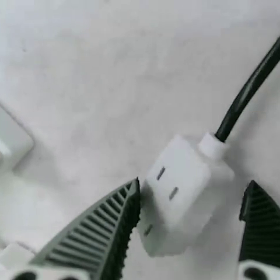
the white outlet socket seen at (181, 195) z-depth: 11 centimeters
closer to camera (pixel (222, 39) vs pixel (37, 130)): pixel (222, 39)
sensor-to-pixel (48, 38) distance: 12 centimeters
depth of pixel (20, 234): 17 centimeters
pixel (264, 247) camera range: 8 centimeters
